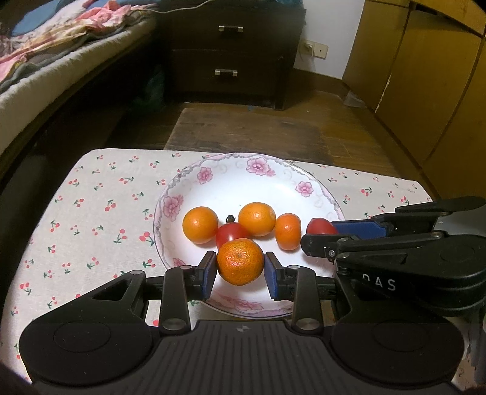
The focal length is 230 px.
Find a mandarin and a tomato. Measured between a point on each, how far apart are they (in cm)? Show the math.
Mandarin: at (240, 257), depth: about 14.2 cm
Tomato: at (231, 231), depth: about 19.3 cm
Difference in the image plane: about 1.3 cm
Depth difference = 19.3 - 14.2 = 5.1 cm
Distance = sqrt(difference in the image plane^2 + depth difference^2) = sqrt(1.3^2 + 5.1^2) = 5.3 cm
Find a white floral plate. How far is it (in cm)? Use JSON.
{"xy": [223, 183], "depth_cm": 25.8}
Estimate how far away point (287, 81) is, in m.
0.868
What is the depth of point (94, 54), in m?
0.303
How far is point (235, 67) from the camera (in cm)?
80.8
